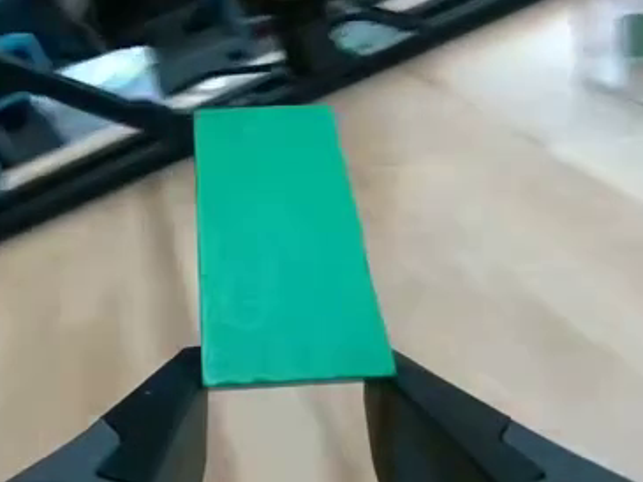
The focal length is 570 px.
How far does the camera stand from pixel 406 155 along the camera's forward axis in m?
0.410

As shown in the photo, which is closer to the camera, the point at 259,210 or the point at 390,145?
the point at 259,210

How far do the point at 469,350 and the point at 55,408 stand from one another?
0.721ft

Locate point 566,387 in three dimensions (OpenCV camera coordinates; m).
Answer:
(0.094, 0.058, 0.238)

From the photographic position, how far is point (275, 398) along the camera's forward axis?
0.879 ft

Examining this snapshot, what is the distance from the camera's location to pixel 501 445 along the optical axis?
0.230ft

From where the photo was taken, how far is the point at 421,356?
26.8 cm

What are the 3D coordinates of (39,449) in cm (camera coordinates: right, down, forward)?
(-14.7, 11.0, 27.7)

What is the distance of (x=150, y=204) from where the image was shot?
1.513 ft

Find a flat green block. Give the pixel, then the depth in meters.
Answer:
(293, 240), 0.105 meters

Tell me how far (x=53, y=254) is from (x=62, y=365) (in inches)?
5.75

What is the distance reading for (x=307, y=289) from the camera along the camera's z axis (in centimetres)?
9.9

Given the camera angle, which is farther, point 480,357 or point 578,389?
point 480,357

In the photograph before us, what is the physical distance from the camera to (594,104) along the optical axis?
39.7cm

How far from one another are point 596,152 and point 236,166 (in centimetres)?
29.7

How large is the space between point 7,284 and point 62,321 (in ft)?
0.321

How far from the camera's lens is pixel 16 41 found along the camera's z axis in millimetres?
2021

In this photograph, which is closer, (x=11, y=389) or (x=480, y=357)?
(x=480, y=357)
